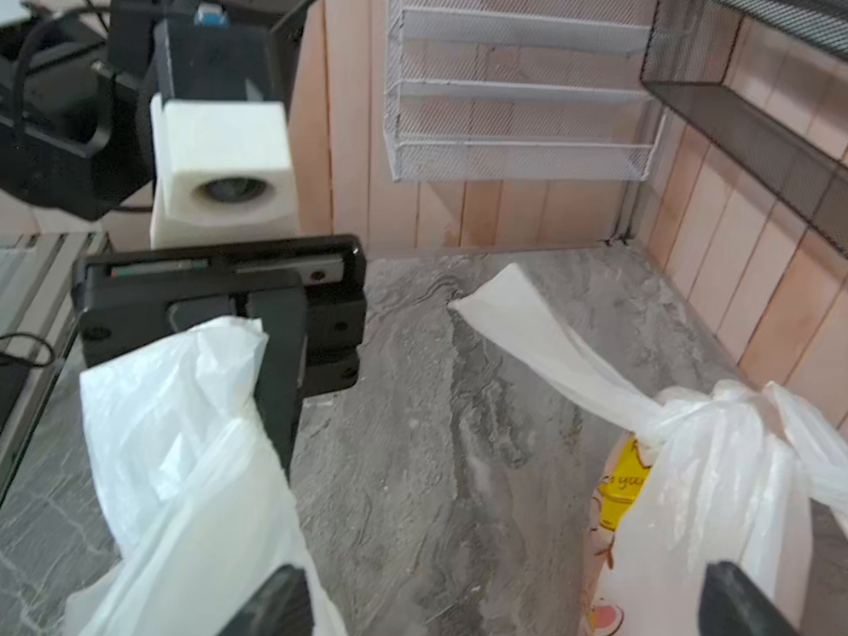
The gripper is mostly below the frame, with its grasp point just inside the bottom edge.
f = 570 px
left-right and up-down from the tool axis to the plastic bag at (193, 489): left by 0.088 meters; down by 0.033 meters
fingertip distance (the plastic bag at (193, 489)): 0.108 meters
